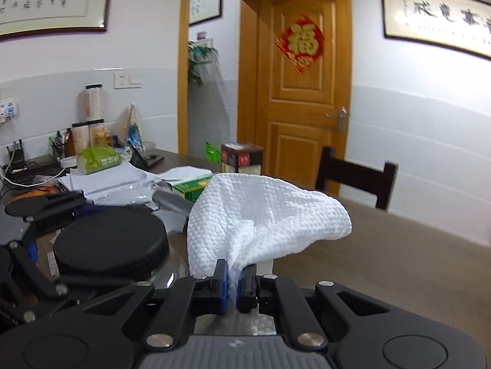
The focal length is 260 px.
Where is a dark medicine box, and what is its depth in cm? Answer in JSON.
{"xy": [239, 158], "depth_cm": 49.6}
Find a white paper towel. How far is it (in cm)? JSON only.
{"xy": [244, 220], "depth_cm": 17.2}
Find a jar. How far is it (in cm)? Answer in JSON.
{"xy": [95, 107], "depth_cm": 105.2}
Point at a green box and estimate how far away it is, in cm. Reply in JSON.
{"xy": [191, 189], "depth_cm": 56.9}
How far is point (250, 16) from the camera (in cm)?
184.8
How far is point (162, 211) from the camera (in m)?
0.501
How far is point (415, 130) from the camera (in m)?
1.439
